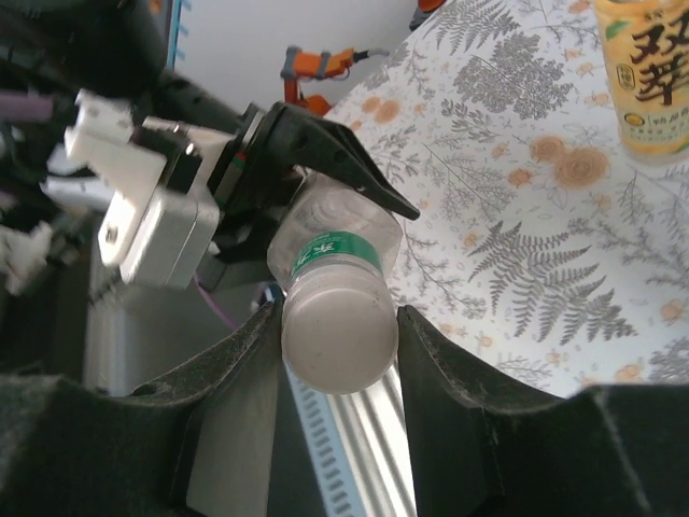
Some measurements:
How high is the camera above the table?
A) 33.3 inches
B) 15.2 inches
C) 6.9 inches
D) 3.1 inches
B
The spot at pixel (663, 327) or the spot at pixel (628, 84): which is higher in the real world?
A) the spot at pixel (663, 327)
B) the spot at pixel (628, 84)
B
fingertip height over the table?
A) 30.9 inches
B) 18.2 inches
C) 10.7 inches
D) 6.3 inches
C
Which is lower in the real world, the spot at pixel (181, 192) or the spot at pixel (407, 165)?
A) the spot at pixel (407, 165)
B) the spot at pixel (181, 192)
A
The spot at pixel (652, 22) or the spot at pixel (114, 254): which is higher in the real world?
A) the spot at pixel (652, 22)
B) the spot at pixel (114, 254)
B
